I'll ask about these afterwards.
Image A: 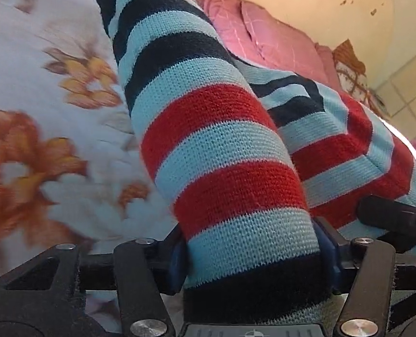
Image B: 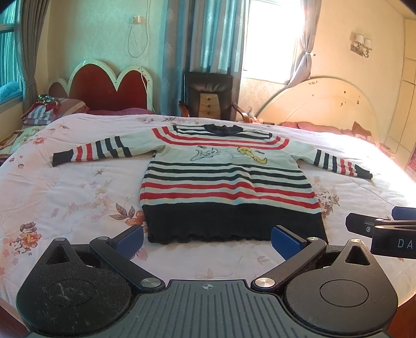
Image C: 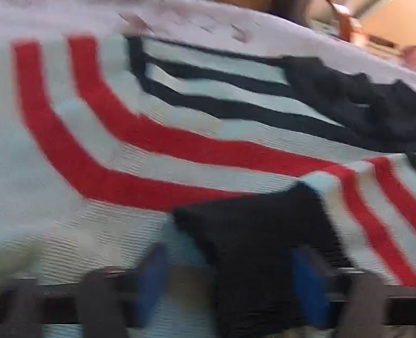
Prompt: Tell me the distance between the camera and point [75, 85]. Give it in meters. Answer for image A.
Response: 0.252 m

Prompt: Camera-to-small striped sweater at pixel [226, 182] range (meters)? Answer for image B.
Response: 0.453 m

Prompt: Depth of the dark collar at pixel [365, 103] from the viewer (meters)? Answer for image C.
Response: 0.305 m

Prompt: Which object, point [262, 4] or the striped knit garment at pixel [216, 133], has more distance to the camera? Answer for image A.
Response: point [262, 4]

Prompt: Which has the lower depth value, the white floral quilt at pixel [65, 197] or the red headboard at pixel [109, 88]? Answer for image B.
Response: the white floral quilt

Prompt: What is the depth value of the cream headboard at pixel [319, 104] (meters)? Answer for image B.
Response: 1.816 m

